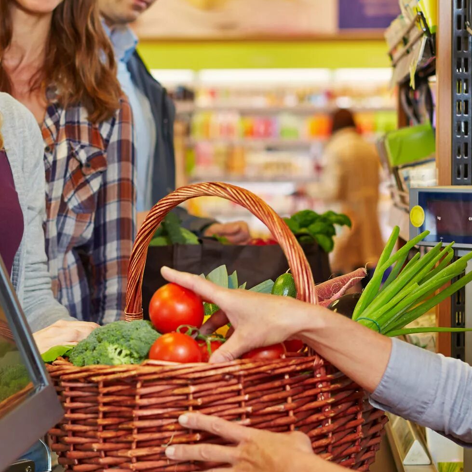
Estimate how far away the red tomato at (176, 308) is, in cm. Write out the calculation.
Endpoints: (148, 308), (204, 308)
Actual span ~ 7.3 cm
Span in the image = 204 - 148 = 56 px
Focal length ~ 1080 px
Distance from the camera = focal length * actual span / span in the image = 1080 * 7.3 / 56 = 140.8 cm
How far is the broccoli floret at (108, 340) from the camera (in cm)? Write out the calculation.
Endpoints: (75, 345), (154, 341)
Actual span ~ 9.8 cm
Span in the image = sqrt((154 - 75)**2 + (345 - 341)**2) = 79 px
Distance from the camera = focal length * actual span / span in the image = 1080 * 9.8 / 79 = 134.0 cm
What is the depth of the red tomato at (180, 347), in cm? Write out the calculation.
Endpoints: (148, 352), (206, 358)
Actual span ~ 7.1 cm
Span in the image = sqrt((206 - 148)**2 + (358 - 352)**2) = 58 px
Distance from the camera = focal length * actual span / span in the image = 1080 * 7.1 / 58 = 132.2 cm
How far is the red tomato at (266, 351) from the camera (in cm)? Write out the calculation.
Endpoints: (242, 356), (285, 349)
Actual span ~ 5.5 cm
Span in the image = sqrt((285 - 242)**2 + (356 - 349)**2) = 44 px
Distance from the camera = focal length * actual span / span in the image = 1080 * 5.5 / 44 = 135.0 cm
